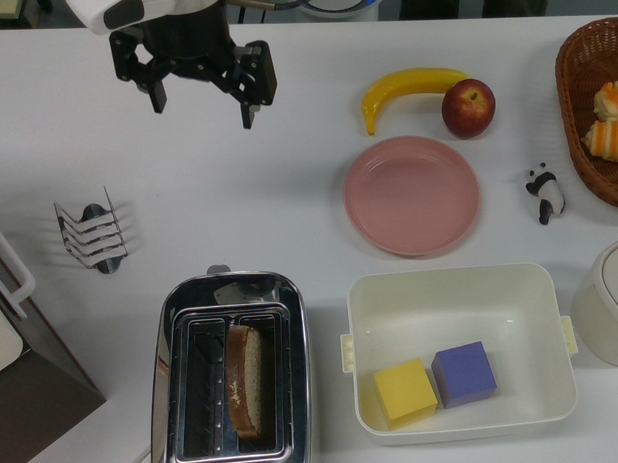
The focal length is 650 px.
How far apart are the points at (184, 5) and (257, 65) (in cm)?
9.5
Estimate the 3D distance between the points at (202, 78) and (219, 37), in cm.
6.3
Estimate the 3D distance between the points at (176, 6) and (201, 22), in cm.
3.1
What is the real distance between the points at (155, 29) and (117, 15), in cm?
5.1
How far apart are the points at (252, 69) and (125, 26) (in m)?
0.12
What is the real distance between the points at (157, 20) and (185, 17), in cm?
2.4
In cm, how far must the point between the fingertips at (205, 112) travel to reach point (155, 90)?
5.4
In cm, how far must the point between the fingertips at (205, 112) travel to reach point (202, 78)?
6.7
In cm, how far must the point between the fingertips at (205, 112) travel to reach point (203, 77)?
6.8
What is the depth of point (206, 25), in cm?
54.6
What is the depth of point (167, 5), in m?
0.51
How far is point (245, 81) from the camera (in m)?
0.65
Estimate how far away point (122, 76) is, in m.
0.63
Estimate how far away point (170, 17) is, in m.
0.53
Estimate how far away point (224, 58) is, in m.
0.59
